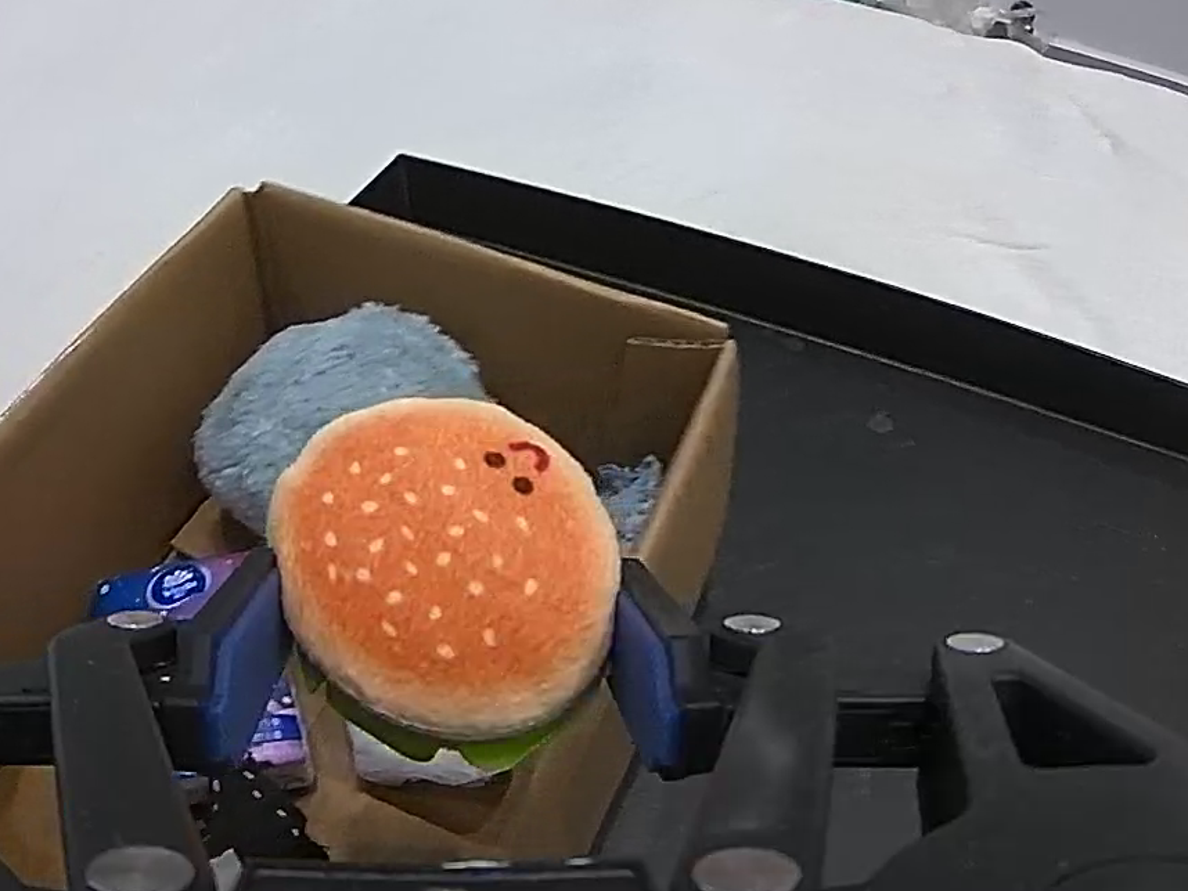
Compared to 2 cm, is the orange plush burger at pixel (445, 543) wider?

Yes

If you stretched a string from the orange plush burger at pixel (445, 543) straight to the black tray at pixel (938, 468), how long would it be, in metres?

0.278

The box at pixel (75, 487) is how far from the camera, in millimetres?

258

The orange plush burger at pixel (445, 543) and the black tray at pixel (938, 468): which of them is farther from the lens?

black tray

